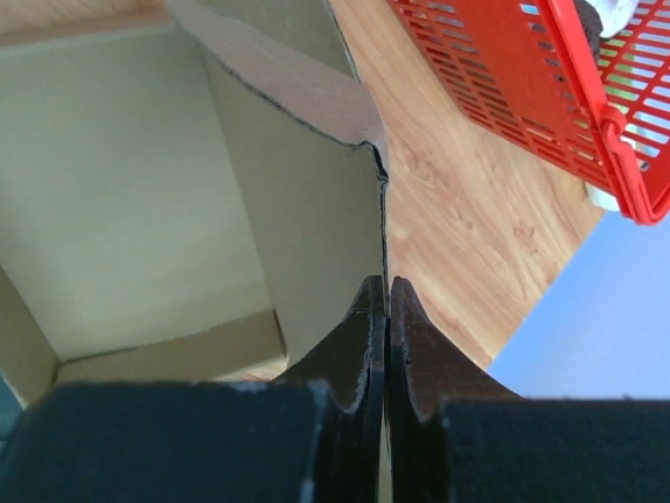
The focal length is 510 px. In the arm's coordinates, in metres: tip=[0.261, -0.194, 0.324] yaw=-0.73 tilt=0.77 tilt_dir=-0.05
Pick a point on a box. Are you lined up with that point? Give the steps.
Box: pixel (137, 158)
Going straight down, the gripper lands at: (137, 107)
Offset right in the image ≈ -0.006 m
Offset up in the image ≈ -0.038 m
Image right, in the arm's axes = (cos(yaw), sin(yaw)) = (cos(-0.73), sin(-0.73)) = (0.745, -0.667)
Image up, in the arm's axes = (-sin(yaw), cos(yaw)) = (0.667, 0.745)
Move = offset right * image right + offset up * image up = -0.006 * (0.745, -0.667) + (-0.038) * (0.667, 0.745) = (-0.030, -0.024) m
New position = tip + move = (0.261, -0.194) + (-0.030, -0.024) = (0.231, -0.218) m
Distance to move = sqrt((-0.030)^2 + (-0.024)^2) = 0.038 m
Lined up (within 0.02 m)? 0.038 >= 0.02, so no
